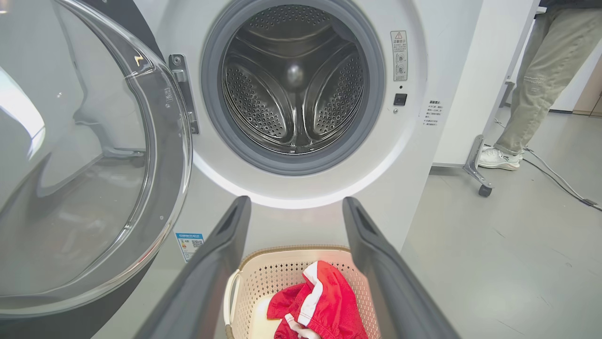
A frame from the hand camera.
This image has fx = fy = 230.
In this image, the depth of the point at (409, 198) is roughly 19.9 inches.
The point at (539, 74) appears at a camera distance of 39.8 inches.
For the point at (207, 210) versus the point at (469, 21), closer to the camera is the point at (469, 21).
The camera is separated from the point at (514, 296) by 22.5 inches.
